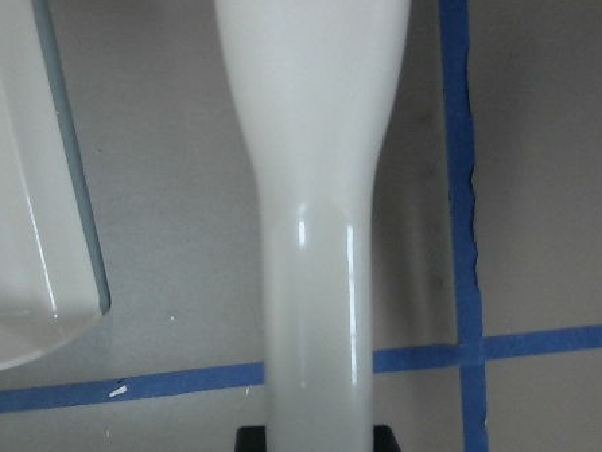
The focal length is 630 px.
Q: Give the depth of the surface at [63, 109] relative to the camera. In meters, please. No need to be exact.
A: Somewhere near 0.23 meters.
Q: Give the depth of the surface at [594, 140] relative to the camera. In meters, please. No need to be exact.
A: Somewhere near 0.23 meters.
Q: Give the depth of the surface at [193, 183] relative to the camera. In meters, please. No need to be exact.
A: Somewhere near 0.23 meters.
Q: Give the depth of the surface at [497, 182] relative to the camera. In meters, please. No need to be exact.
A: Somewhere near 0.23 meters.
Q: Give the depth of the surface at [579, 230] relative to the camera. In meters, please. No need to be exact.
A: Somewhere near 0.24 meters.
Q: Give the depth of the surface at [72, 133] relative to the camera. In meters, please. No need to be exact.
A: Somewhere near 0.23 meters.
